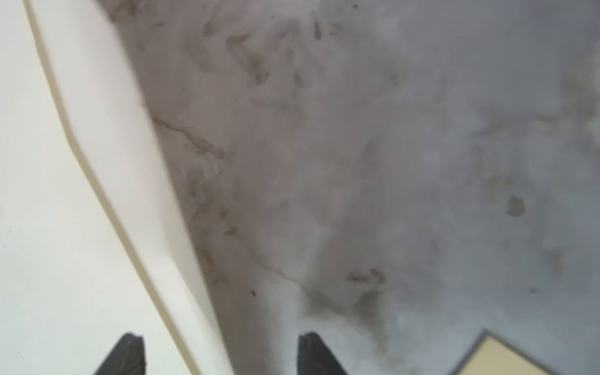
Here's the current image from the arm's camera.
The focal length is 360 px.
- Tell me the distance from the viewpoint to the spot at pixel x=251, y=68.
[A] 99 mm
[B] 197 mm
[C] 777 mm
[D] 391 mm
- A
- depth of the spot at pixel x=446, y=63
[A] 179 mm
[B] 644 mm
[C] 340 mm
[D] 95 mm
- D
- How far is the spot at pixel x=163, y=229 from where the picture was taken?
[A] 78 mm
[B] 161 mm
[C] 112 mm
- C
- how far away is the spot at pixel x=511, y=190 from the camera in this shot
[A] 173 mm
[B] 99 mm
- B
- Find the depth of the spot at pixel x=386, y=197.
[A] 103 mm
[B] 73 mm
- A
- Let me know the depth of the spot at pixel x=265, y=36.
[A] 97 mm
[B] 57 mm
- A
